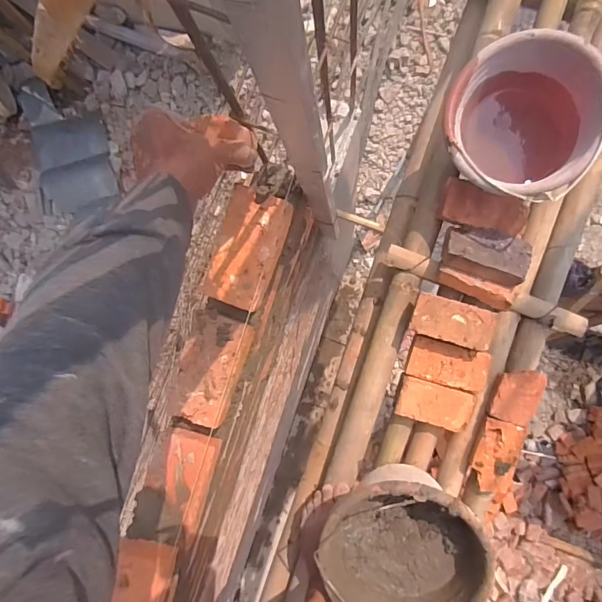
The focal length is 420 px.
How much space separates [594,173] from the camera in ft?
2.308

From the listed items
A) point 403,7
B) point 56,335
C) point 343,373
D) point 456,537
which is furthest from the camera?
point 403,7

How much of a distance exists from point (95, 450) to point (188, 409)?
0.351m

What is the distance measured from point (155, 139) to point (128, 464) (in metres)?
0.309

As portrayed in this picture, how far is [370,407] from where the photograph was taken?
799mm

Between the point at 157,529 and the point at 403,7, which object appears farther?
the point at 403,7

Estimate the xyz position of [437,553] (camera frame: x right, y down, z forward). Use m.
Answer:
(0.246, 0.453, 0.705)

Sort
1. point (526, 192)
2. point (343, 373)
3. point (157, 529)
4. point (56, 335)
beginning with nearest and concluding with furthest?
point (56, 335), point (157, 529), point (526, 192), point (343, 373)

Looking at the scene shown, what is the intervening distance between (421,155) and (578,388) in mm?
2147

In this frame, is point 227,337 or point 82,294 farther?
point 227,337

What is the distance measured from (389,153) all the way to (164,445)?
2.226 metres

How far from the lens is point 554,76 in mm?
625

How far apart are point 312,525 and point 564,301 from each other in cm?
102.4

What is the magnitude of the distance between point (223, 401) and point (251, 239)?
22.0 centimetres

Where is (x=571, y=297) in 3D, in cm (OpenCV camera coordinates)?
(85.2, -0.8, 122.5)

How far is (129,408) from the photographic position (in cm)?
25.9

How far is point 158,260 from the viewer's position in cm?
33.1

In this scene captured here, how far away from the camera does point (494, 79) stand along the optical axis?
0.721 meters

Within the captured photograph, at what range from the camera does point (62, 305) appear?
26.2cm

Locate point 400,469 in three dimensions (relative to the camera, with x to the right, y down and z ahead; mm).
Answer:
(191, 321, 762)

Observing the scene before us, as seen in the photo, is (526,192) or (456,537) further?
(456,537)

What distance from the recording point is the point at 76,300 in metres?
0.267

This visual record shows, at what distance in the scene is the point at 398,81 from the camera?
2.342 metres
